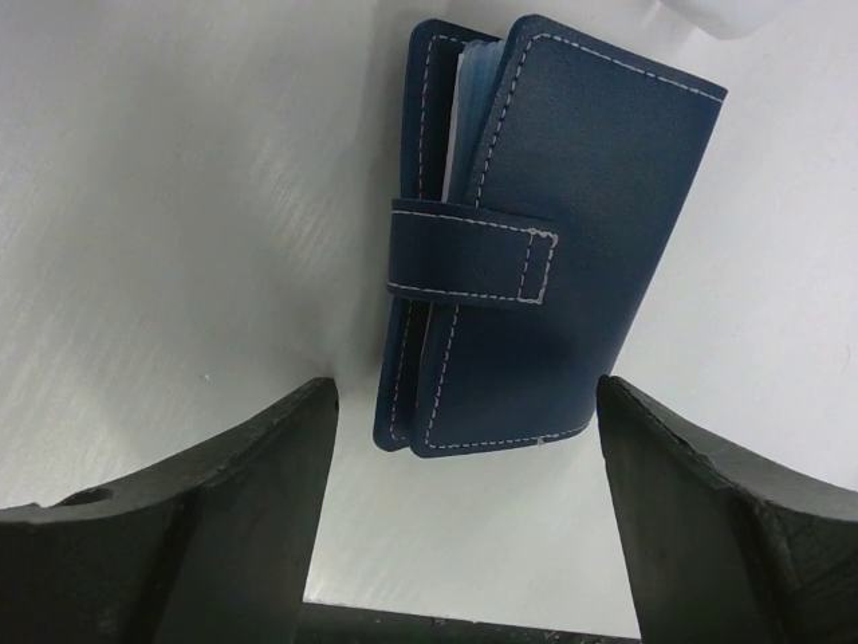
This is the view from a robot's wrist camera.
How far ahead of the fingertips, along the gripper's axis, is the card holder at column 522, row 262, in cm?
Counting only the direction the gripper points, the card holder at column 522, row 262 is ahead of the jaw tips by 1.5 cm.

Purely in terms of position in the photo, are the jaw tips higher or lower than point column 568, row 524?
The jaw tips are higher in the photo.

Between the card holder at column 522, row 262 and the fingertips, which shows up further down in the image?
The fingertips are further down in the image.

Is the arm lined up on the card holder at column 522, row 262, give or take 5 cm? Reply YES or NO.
YES

